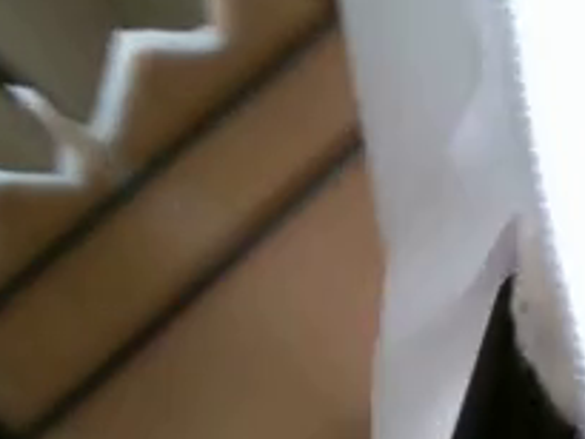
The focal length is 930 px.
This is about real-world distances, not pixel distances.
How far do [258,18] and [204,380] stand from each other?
1.649ft

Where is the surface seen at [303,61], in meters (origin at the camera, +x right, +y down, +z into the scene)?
(0.022, -0.216, 1.346)

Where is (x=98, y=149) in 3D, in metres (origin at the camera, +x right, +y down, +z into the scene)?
(-0.246, -0.089, 1.351)

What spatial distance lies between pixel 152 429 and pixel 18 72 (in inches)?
17.95

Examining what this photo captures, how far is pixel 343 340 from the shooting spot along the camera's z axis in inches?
49.12

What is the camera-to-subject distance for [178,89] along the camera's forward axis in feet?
4.46

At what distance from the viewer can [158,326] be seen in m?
1.28

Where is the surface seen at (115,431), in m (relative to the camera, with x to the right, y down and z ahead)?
(-0.220, 0.274, 1.258)

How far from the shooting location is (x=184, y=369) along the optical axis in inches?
49.83

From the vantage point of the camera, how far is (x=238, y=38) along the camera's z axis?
4.481 ft

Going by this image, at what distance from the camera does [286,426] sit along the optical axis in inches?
48.46

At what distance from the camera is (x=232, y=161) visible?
1324 millimetres

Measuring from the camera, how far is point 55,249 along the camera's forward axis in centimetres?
132.1

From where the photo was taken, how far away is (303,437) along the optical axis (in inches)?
48.21
